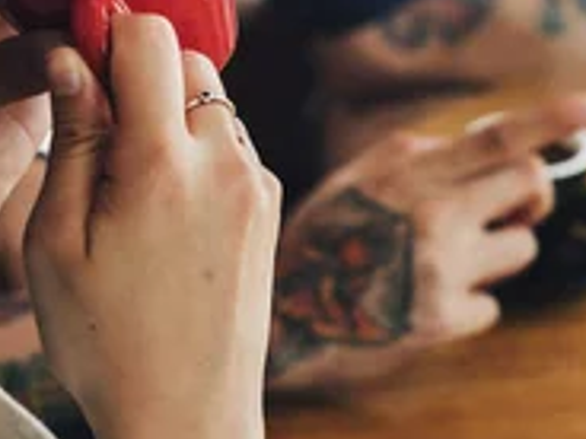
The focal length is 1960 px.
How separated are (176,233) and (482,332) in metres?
0.39

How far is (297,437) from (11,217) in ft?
1.61

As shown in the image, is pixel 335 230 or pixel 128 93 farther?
pixel 335 230

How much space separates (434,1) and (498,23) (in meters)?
0.09

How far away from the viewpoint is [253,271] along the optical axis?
38.9 inches

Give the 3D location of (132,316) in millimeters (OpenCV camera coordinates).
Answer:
(-77, 47, 959)

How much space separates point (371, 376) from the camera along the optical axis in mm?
1254

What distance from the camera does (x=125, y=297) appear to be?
956 mm

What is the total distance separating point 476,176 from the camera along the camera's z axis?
4.42ft

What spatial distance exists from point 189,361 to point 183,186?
3.4 inches

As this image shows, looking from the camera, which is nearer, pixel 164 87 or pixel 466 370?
pixel 164 87

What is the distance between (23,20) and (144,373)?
19cm

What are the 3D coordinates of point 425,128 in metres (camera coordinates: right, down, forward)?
(0.10, -0.07, 1.55)

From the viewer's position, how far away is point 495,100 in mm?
1577

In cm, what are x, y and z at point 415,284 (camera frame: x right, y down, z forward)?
(8, 4, 128)

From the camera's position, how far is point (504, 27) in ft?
6.62

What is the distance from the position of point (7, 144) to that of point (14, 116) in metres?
0.02

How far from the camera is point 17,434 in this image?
3.78 ft

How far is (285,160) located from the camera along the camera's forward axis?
2.69 metres
